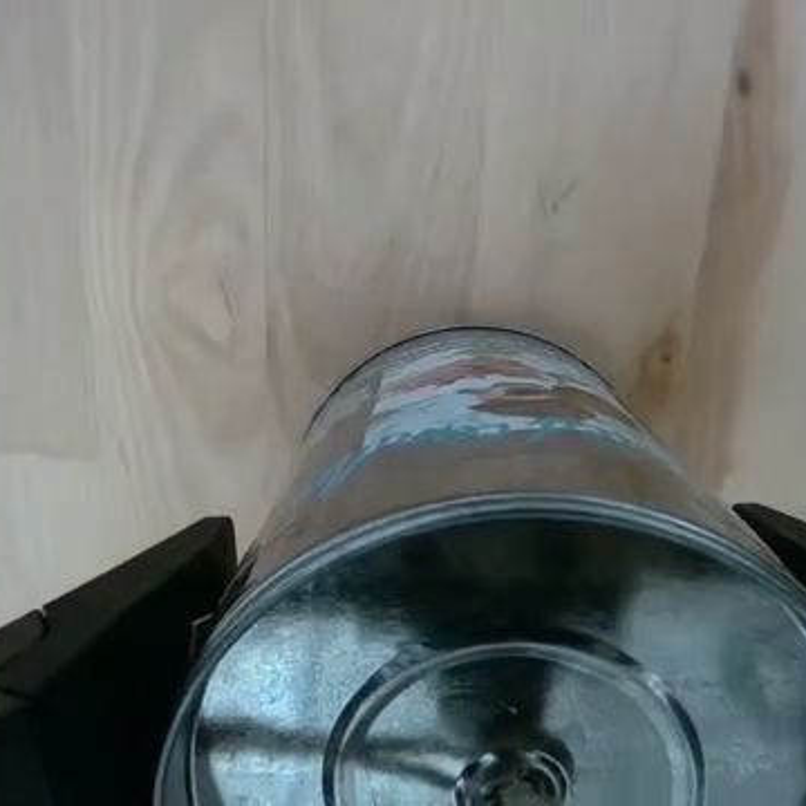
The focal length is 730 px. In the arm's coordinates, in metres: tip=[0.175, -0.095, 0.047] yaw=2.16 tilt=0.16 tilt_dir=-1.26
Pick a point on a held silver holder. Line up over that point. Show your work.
Held silver holder: pixel (525, 675)
Going straight down, the gripper lands at: (473, 537)
Gap right in the image ≈ 0.007 m
Gap up in the image ≈ 0.007 m (measured in the arm's xy plane; from this camera angle, the point appears below the landing spot)
Image right, in the arm's axes = (cos(yaw), sin(yaw)) = (cos(2.16), sin(2.16)) = (-0.556, 0.831)
Image up, in the arm's axes = (-sin(yaw), cos(yaw)) = (-0.831, -0.556)
Move = gap right × image right + gap up × image up = 0.007 × (-0.556, 0.831) + 0.007 × (-0.831, -0.556) = (-0.010, 0.002) m
New position = tip + move = (0.175, -0.095) + (-0.010, 0.002) = (0.165, -0.093) m
Distance to move = √((-0.010)² + 0.002²) = 0.010 m
Lined up already (within 0.02 m)? 0.010 < 0.02, so yes
